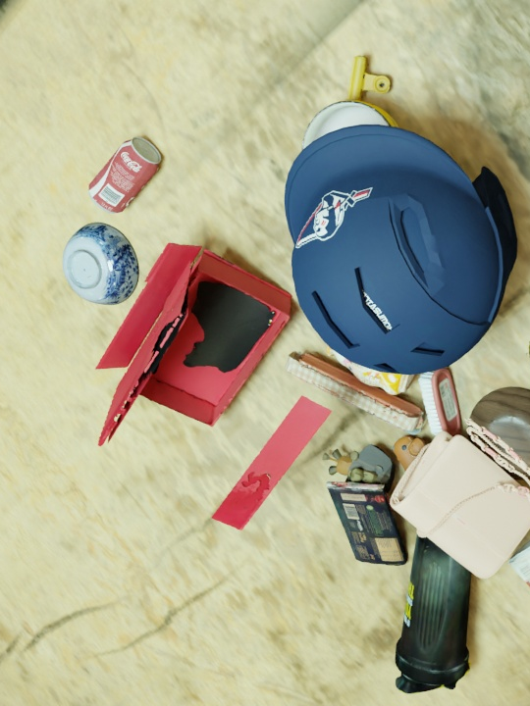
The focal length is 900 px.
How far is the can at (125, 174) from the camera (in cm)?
114.7
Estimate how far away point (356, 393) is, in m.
1.087
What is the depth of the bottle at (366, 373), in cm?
108.9
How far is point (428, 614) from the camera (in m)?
1.096
